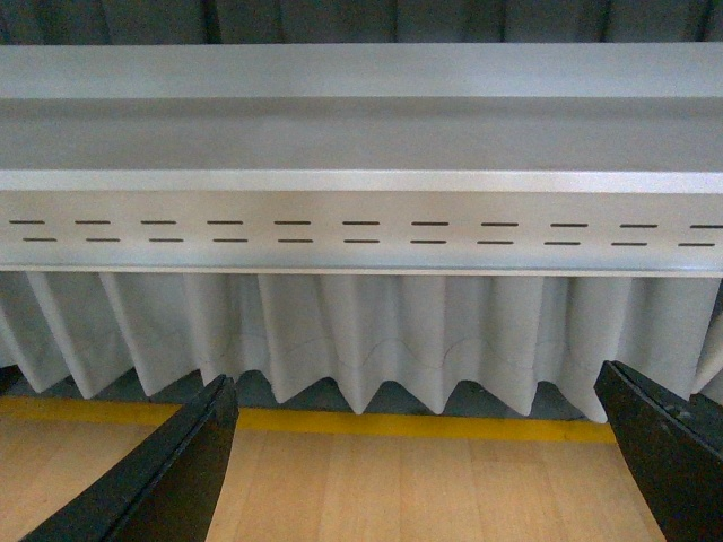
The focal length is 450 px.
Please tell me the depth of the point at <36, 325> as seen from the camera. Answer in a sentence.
The point at <36, 325> lies at roughly 825 mm from the camera.
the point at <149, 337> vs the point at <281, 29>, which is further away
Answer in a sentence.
Given the point at <149, 337> and the point at <281, 29>, the farther one from the lens is the point at <149, 337>.
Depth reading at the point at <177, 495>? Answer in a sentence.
The distance from the camera to the point at <177, 495> is 76 mm.
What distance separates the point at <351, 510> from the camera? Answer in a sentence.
From the lens, the point at <351, 510> is about 685 mm away.
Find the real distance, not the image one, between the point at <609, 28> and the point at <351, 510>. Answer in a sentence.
The direct distance between the point at <609, 28> and the point at <351, 510> works out to 730 mm.
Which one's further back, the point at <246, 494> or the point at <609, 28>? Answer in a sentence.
Looking at the point at <246, 494> and the point at <609, 28>, the one further back is the point at <246, 494>.
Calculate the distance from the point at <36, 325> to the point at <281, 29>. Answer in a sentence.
In the real scene, the point at <36, 325> and the point at <281, 29> are separated by 701 mm, point to point.
